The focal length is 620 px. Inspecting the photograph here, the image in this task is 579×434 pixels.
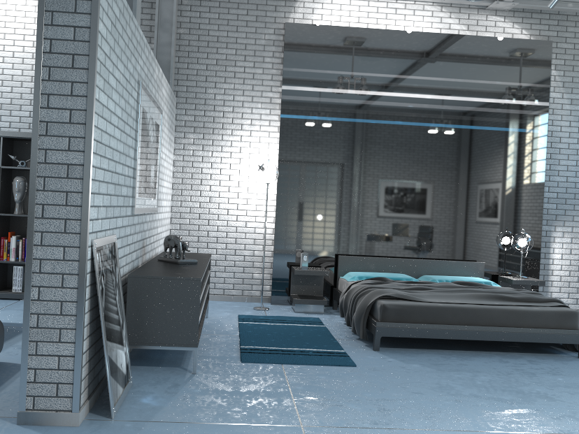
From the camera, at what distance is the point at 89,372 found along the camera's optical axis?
3.47 metres

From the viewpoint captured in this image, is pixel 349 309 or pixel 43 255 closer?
pixel 43 255

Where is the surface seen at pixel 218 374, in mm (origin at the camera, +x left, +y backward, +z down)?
(503, -4379, 1118)

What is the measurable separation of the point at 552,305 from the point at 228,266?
12.3ft

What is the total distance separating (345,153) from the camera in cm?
774

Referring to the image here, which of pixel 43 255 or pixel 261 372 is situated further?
pixel 261 372

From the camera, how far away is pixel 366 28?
25.4 ft

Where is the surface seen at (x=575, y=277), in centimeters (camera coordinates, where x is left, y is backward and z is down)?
(-372, -820, 79)

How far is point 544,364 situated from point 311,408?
2.54 meters

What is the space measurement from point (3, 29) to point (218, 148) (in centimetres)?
299

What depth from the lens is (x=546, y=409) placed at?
404 cm

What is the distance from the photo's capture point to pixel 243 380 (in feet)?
14.0

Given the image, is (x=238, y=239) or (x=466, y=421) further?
(x=238, y=239)

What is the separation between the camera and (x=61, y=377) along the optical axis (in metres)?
3.22

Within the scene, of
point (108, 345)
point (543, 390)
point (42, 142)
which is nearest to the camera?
point (42, 142)

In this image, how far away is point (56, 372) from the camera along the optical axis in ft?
10.6

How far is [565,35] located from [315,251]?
4.30 m

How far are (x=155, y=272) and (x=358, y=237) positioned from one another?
12.2ft

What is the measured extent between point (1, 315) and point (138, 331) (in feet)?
8.23

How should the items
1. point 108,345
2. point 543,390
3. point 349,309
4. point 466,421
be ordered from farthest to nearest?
point 349,309 > point 543,390 > point 466,421 > point 108,345

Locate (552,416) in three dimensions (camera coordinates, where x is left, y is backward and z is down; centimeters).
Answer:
(-162, -390, 123)

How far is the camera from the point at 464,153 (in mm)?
7878

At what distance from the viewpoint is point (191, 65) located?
7.69 m
